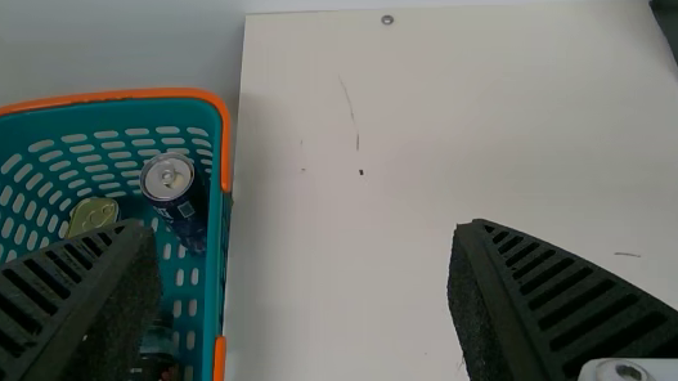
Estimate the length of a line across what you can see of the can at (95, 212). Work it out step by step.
True span ≈ 5.7 cm
Edge pixels: (71, 220), (117, 205)
Span in the image = √((117 − 71)² + (220 − 205)²) = 48 px
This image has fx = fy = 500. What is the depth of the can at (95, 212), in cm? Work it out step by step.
Distance from the camera = focal length × true span / span in the image = 500 × 5.7 / 48 = 59.4 cm
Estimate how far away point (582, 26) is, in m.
0.577
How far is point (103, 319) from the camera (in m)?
0.089
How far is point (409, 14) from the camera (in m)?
0.593
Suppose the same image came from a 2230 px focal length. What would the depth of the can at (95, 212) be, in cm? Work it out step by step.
Distance from the camera = focal length × true span / span in the image = 2230 × 5.7 / 48 = 264.8 cm
